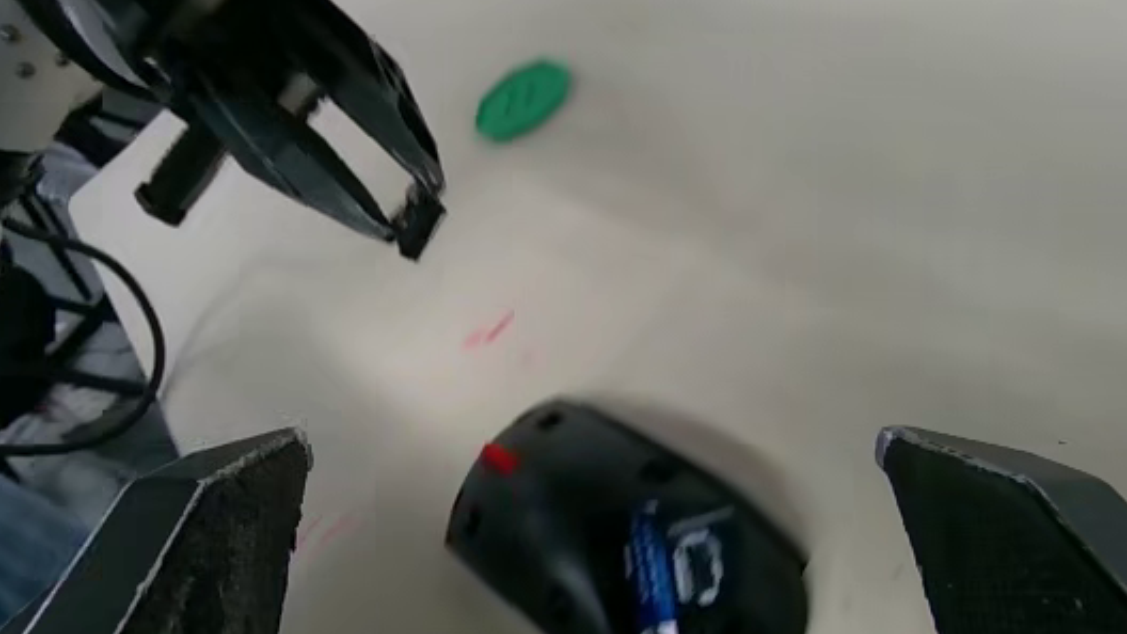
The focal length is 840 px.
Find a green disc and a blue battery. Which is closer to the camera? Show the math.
Green disc: at (528, 94), depth ~ 38.0 cm
Blue battery: at (647, 547), depth ~ 20.5 cm
Comparison: 20.5 < 38.0
Closer: blue battery
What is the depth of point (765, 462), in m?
0.227
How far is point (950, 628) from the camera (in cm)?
8.8
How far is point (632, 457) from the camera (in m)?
0.221
